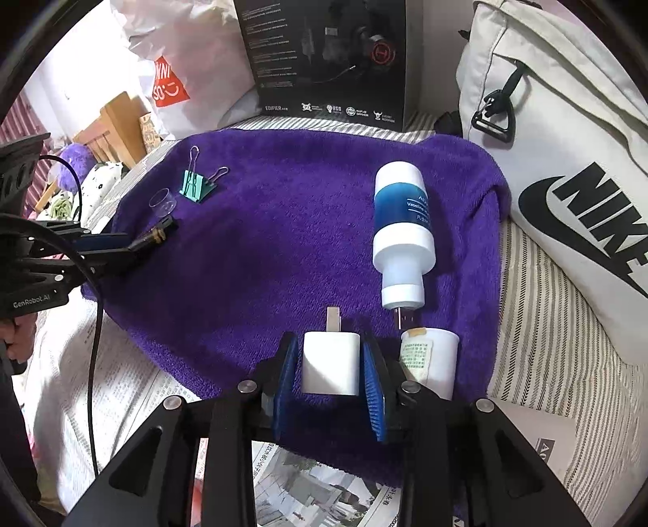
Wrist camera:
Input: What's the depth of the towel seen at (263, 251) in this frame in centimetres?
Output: 17.0 cm.
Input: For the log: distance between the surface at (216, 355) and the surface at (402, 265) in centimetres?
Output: 11.9 cm.
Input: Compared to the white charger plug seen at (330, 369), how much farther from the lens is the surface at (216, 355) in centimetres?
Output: 3.5 cm.
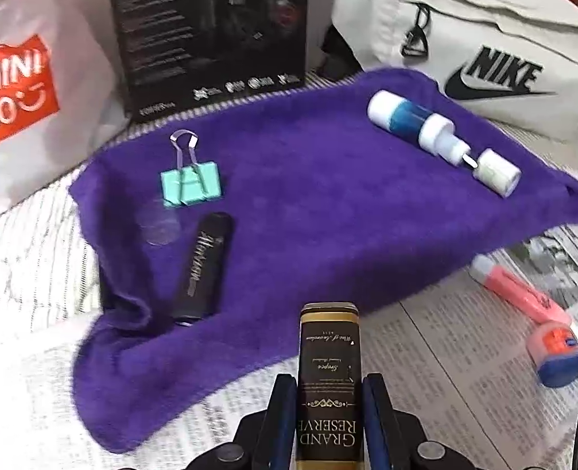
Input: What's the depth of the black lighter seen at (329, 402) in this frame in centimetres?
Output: 10.5 cm.
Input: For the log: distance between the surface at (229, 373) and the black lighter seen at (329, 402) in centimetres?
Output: 7.1 cm.
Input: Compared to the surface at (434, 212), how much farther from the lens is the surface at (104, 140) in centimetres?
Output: 10.6 cm.
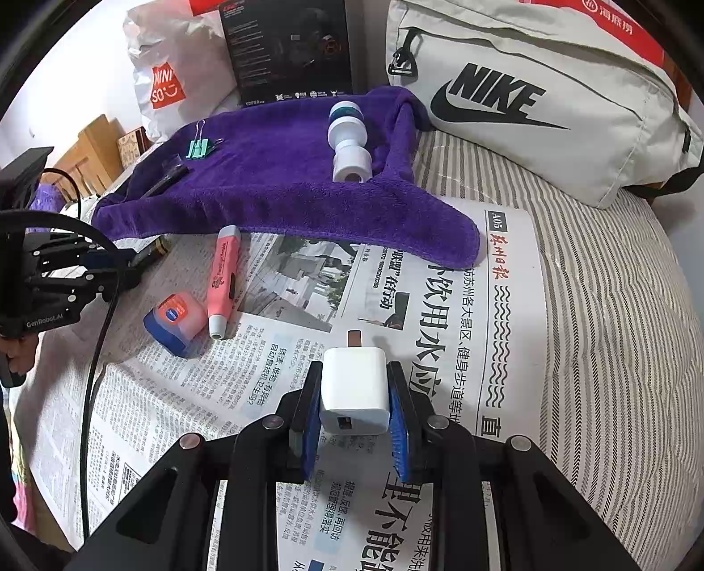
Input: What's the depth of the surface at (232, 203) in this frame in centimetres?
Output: 17.2 cm.
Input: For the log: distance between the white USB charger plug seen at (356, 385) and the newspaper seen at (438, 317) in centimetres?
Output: 6.2 cm.
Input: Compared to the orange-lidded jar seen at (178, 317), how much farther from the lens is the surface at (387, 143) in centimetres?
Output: 11.2 cm.
